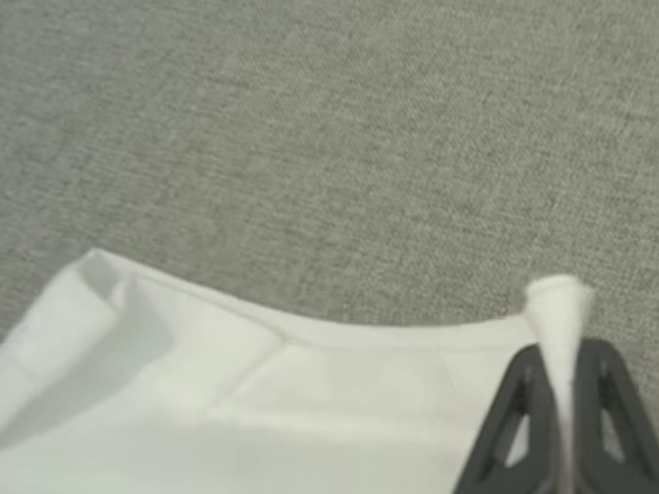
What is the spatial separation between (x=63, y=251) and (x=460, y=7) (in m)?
0.10

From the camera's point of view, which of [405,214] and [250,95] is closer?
[405,214]

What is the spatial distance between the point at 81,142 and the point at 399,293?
0.08 m

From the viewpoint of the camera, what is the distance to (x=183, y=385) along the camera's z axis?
140mm

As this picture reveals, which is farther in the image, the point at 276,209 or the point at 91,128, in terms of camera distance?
the point at 91,128

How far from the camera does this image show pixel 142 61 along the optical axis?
7.50 inches

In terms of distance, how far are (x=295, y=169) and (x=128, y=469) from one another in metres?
0.06

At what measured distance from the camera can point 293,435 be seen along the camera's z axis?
0.13 meters

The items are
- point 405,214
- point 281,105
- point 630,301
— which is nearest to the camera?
point 630,301

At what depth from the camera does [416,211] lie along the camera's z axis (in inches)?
5.85

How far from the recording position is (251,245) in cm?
15.5

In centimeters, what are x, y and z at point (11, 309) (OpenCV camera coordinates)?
(-5.8, 1.2, 16.5)

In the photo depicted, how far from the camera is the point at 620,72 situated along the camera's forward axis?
0.499 ft

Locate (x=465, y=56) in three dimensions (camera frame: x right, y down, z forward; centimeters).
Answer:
(2.9, -4.1, 16.6)

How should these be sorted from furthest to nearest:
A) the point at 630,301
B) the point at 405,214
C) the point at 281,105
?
the point at 281,105 > the point at 405,214 > the point at 630,301

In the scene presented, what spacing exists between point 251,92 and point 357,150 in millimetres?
30

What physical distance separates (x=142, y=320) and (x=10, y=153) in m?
0.06

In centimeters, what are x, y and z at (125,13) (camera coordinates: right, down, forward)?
(-4.5, -5.4, 20.1)

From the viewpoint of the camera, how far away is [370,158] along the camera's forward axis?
158 mm

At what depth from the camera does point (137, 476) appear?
13.1 cm

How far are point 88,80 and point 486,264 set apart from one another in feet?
0.34

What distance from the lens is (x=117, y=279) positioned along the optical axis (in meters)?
0.15

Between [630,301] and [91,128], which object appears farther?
[91,128]
